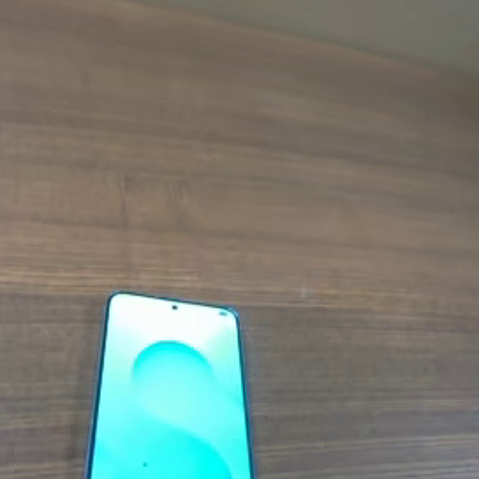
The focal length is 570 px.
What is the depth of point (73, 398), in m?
0.248
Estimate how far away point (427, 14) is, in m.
0.666
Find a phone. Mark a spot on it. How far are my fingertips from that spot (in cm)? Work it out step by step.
Where the fingertips would meet: at (207, 395), depth ~ 9.5 cm
Phone: at (169, 458), depth ~ 23.3 cm
Forward = object depth - fingertip depth = 23.3 - 9.5 = 13.8 cm
Right of the fingertips ~ -1.7 cm
Down from the fingertips ~ 7.5 cm
Straight-line distance = sqrt(forward**2 + right**2 + down**2) = sqrt(13.8**2 + (-1.7)**2 + 7.5**2) = 15.8 cm
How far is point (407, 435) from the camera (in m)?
0.285
